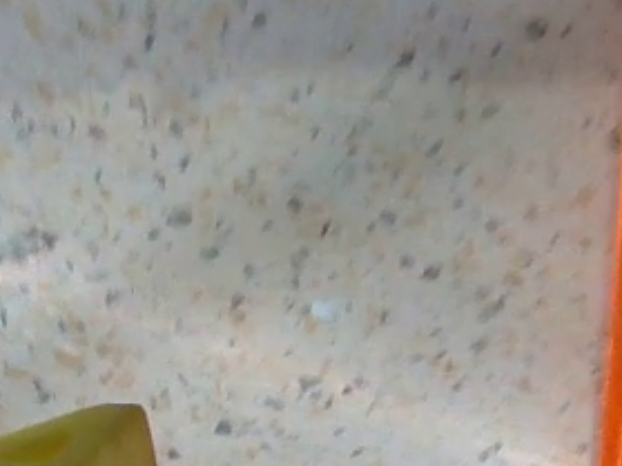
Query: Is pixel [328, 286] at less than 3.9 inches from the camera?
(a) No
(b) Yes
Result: a
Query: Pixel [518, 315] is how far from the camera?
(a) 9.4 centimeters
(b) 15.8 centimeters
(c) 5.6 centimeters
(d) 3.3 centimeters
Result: b
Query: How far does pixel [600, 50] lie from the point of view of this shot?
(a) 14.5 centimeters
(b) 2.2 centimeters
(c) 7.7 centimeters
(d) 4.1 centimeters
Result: a
